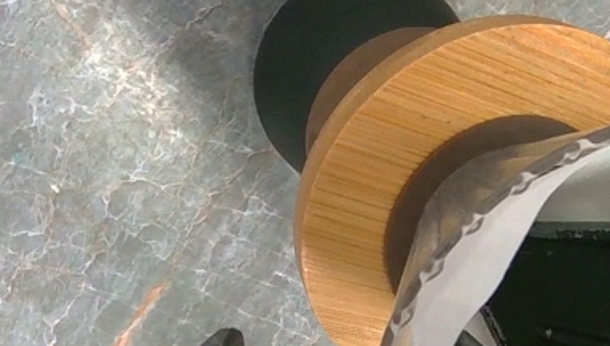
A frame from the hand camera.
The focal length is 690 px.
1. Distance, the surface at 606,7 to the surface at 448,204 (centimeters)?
21.2
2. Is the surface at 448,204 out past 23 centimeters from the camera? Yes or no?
no
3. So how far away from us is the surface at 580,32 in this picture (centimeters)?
15.1
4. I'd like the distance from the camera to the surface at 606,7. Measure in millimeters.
303
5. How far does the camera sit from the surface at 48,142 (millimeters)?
286
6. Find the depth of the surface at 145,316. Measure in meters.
0.324
